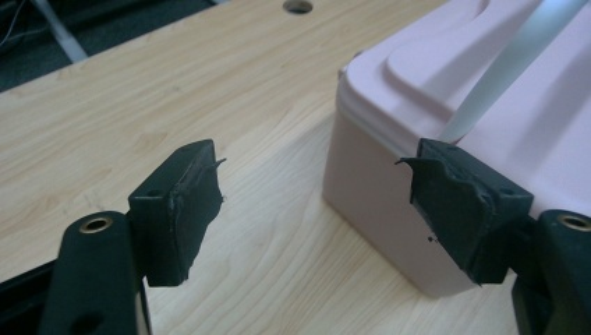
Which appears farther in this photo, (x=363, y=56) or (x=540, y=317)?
(x=363, y=56)

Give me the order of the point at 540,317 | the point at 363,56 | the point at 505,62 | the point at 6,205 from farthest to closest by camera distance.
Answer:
the point at 6,205, the point at 363,56, the point at 505,62, the point at 540,317

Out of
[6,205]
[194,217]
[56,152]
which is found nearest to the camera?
[194,217]

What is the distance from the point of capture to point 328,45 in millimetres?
439

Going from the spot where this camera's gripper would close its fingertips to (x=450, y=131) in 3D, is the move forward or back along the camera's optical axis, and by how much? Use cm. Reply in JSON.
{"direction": "forward", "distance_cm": 3.8}

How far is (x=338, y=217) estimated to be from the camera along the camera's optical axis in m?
0.289

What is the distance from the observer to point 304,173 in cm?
31.5

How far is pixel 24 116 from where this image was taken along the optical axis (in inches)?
13.40

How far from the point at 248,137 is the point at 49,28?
1548 millimetres

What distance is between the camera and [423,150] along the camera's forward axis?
0.101 m

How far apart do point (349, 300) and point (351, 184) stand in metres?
0.096

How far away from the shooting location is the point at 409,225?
0.690 ft

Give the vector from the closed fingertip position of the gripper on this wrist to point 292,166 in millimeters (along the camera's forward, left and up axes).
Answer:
(211, 9, -4)

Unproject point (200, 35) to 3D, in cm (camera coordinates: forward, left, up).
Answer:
(43.9, 14.0, 19.3)

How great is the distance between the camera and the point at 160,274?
76 millimetres

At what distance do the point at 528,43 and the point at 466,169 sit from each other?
0.062 m

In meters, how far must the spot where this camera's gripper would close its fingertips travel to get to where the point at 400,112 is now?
0.085

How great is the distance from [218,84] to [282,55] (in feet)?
0.336

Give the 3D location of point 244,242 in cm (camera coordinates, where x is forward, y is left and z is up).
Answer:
(27.3, 4.6, -6.7)

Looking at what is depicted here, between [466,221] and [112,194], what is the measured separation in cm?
30.9

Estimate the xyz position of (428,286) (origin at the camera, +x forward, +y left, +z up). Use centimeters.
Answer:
(24.0, -10.6, -9.5)

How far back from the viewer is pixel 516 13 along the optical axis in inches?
8.23

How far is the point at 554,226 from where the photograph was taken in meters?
0.065

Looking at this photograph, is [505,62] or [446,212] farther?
[505,62]

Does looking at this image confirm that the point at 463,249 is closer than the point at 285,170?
Yes

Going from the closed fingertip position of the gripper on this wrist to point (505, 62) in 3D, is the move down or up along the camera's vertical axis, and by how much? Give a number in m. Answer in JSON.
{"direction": "up", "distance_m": 0.036}

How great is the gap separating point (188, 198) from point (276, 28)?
0.435 metres
